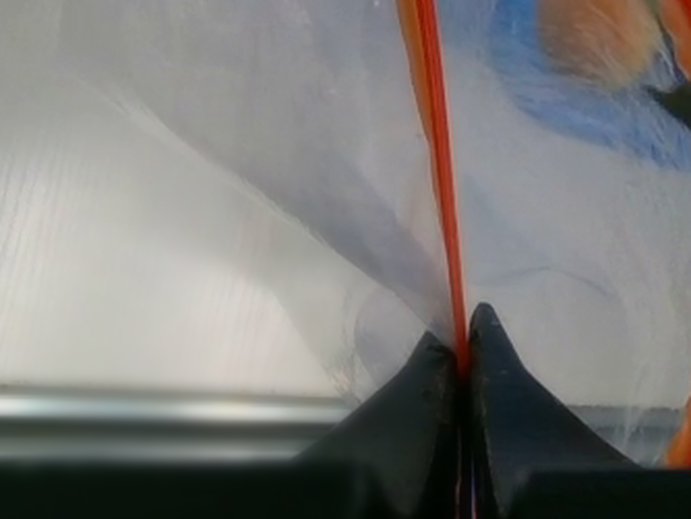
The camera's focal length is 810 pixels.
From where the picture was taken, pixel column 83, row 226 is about 33.8 centimeters away.
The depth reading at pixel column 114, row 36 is 32.4 centimeters.
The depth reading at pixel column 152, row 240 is 35.1 centimeters.
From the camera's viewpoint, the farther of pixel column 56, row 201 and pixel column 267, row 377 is pixel column 267, row 377.
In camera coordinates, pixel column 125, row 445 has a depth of 37.3 centimeters.
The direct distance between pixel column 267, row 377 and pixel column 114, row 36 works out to 16.6 centimeters.
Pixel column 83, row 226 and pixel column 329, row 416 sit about 15.2 centimeters from each other.
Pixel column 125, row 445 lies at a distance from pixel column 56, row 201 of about 11.3 centimeters.
